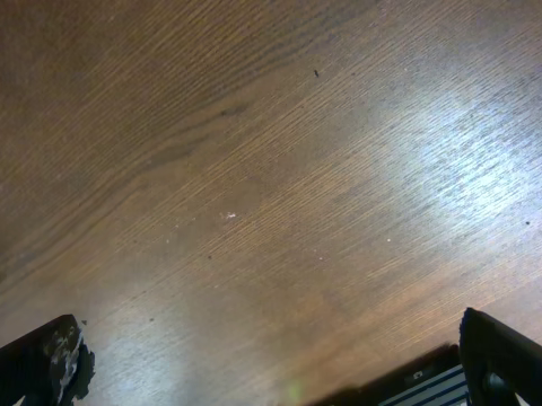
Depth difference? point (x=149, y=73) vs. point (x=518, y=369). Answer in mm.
169 millimeters farther.
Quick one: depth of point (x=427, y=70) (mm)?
Somewhere near 252 millimeters.
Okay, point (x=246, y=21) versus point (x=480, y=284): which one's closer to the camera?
Point (x=246, y=21), by the look of it.
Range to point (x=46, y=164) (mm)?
It's about 260 millimeters away.
